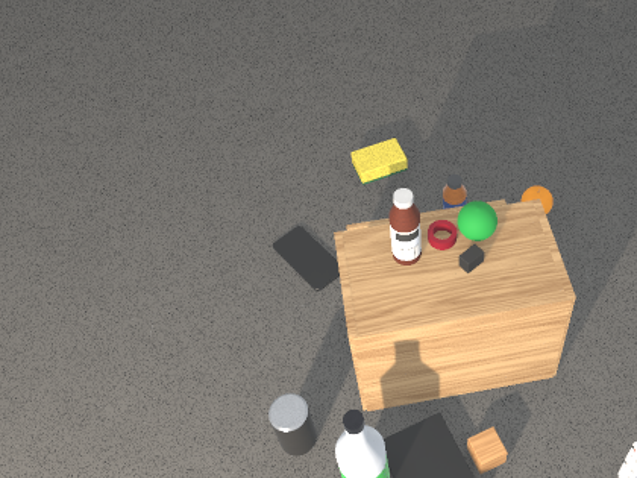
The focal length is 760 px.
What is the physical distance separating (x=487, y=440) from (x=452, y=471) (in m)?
0.077

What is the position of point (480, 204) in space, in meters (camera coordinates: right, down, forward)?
(0.264, -0.056, 1.229)

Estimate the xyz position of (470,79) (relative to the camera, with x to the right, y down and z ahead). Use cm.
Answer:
(38.6, -40.4, 188.5)

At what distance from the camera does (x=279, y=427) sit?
1.301m

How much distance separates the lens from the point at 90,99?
2.008 meters

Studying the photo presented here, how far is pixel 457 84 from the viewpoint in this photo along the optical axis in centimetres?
188.1

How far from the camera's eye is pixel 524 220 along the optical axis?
1276 millimetres

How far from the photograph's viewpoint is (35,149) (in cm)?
192.5

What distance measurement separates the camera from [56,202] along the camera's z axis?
1.816 m

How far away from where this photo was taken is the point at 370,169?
1702 millimetres

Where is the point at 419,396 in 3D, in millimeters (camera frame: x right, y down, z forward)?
(185, 286, 1400)

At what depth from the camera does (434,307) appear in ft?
3.954

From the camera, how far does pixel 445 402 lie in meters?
1.410
